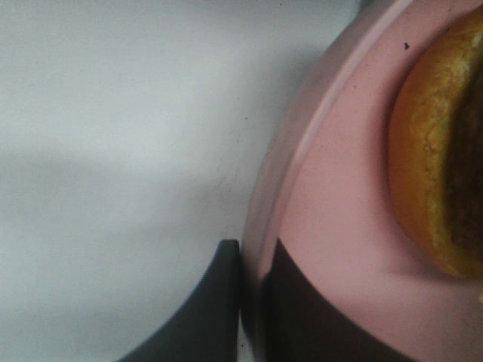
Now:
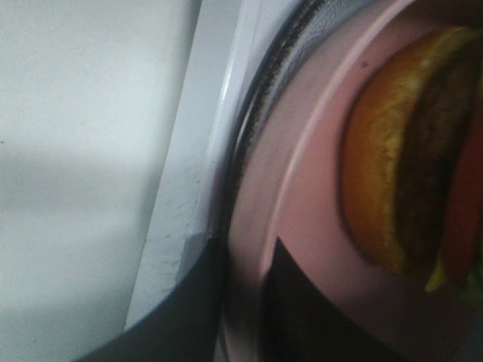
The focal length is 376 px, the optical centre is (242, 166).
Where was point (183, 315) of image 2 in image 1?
on the gripper
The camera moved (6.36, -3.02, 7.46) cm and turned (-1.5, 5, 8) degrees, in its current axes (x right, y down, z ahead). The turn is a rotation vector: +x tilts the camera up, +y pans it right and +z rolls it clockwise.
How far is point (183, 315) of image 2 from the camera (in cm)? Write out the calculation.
Match in image 1: it moves with the camera, so can't triangulate
Depth ≈ 7.3 cm
